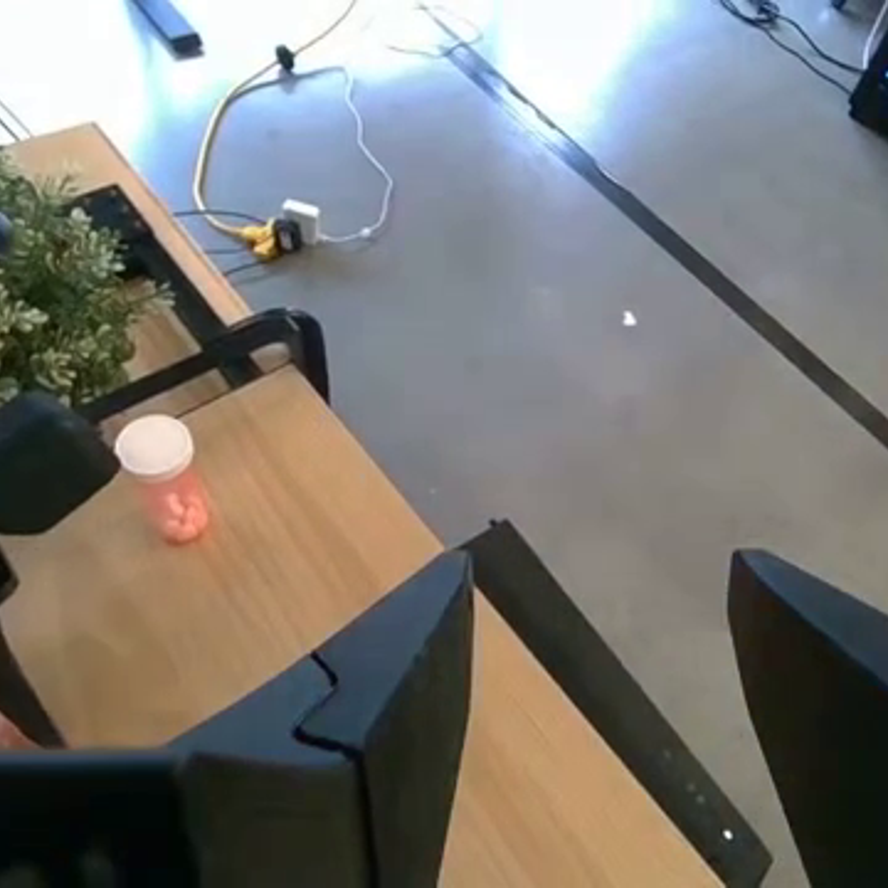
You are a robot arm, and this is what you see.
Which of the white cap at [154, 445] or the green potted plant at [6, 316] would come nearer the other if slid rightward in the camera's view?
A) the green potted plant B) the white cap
A
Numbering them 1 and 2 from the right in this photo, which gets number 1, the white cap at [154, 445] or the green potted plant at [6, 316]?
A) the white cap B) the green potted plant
A
